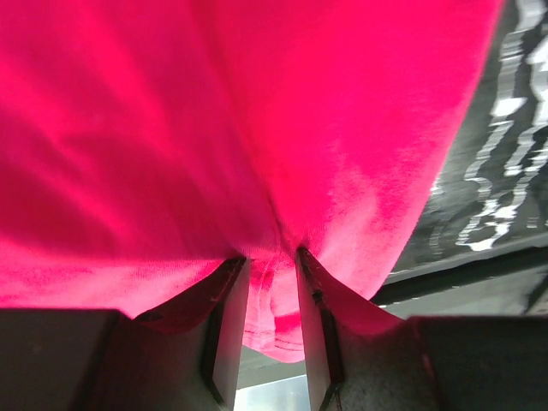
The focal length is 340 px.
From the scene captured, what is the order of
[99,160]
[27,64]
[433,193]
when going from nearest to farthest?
[27,64]
[99,160]
[433,193]

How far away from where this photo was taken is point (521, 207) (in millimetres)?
154

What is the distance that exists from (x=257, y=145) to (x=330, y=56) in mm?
34

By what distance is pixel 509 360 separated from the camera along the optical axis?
0.099 ft

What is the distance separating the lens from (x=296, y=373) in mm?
311

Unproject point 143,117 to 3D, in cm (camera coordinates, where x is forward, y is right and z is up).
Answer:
(9.5, -3.8, 2.6)

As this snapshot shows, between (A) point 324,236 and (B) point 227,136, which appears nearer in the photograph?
(B) point 227,136

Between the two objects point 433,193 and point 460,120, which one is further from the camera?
point 433,193

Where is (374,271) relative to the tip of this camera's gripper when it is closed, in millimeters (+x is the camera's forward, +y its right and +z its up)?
(17, 51, -12)

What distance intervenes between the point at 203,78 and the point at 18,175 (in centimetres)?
6.5

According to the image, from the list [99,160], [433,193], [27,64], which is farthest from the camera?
[433,193]

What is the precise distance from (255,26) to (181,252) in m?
0.087

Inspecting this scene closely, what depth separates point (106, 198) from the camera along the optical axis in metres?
0.112

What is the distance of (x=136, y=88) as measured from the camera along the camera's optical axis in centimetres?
8.9

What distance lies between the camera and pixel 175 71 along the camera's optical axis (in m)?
0.087

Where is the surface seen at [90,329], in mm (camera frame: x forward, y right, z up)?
(32, -18, -12)

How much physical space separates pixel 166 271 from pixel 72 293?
4.3 centimetres

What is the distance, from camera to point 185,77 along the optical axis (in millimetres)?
89

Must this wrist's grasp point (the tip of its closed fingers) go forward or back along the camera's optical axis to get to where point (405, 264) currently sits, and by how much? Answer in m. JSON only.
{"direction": "forward", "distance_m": 0.034}

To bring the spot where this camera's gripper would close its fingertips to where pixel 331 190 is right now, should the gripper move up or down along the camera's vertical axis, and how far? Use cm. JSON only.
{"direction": "up", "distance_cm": 2.6}

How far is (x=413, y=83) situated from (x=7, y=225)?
0.136 meters

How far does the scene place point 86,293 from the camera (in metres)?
0.143

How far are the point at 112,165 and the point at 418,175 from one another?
0.107 metres

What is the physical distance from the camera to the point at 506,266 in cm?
21.5

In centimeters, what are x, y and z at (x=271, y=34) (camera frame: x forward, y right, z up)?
(8.3, -0.1, 4.3)

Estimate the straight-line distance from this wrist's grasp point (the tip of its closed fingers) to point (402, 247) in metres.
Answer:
0.062
